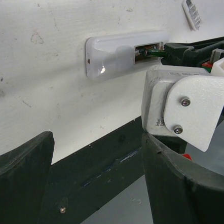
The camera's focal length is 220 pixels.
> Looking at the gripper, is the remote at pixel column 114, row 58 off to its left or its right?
Right.
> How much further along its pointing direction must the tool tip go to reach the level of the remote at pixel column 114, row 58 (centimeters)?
12 cm.
